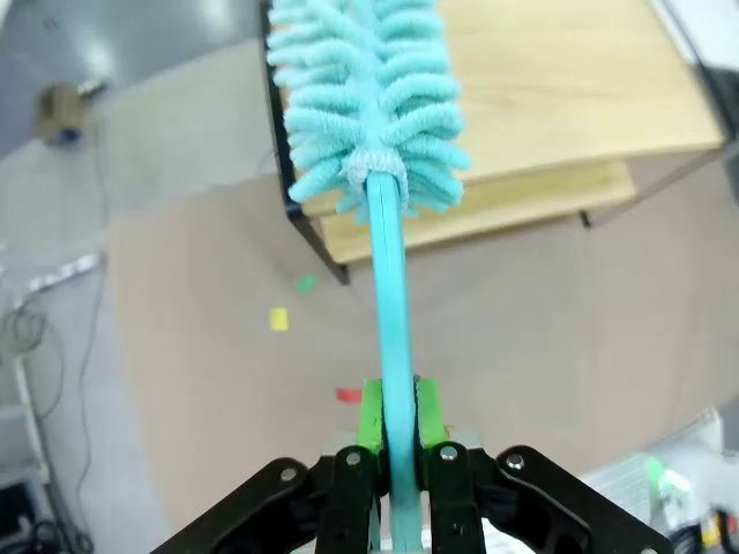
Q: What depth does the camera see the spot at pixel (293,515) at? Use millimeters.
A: Approx. 95mm.
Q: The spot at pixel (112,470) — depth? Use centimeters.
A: Approx. 140.4cm.
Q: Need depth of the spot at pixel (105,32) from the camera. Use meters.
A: Approx. 1.654m.
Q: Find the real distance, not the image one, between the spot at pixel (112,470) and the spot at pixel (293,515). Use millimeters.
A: Approx. 1853mm.
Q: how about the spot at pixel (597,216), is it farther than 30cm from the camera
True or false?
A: True.
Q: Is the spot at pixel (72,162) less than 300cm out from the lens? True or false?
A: True.
